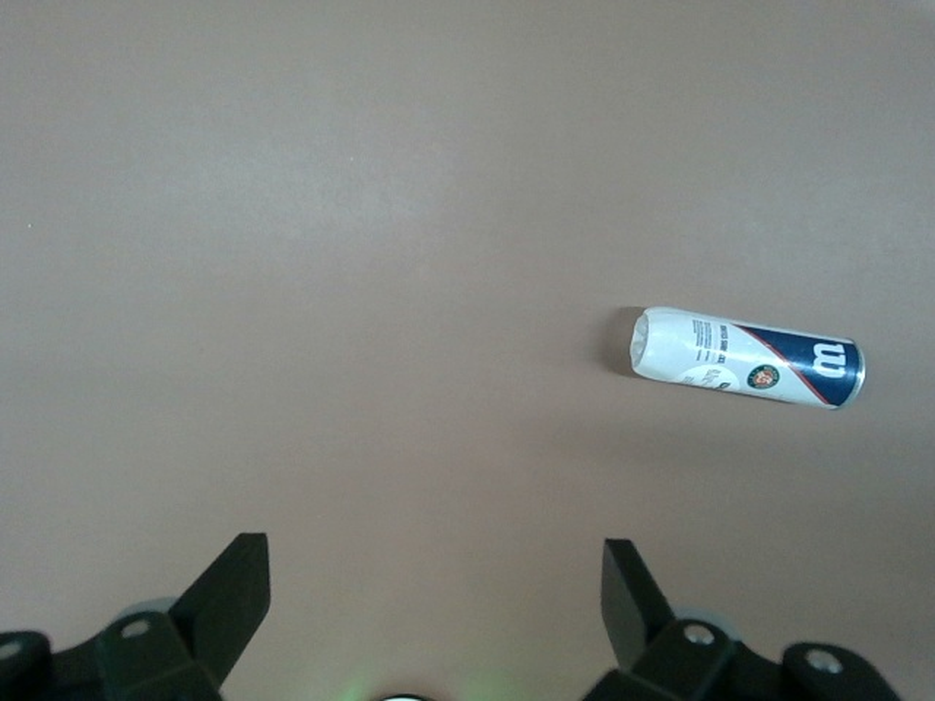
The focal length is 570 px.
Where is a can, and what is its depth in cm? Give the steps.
Position in the image: (747, 358)
Edge pixels: (632, 338), (863, 378)
Size in the image = sqrt((863 - 632)^2 + (378 - 338)^2) = 234 px
Actual size: about 22.2 cm
Depth = focal length * actual size / size in the image = 570 * 22.2 / 234 = 54.1 cm
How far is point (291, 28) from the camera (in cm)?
58.1
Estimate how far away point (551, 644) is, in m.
0.68
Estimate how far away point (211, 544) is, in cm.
67.7
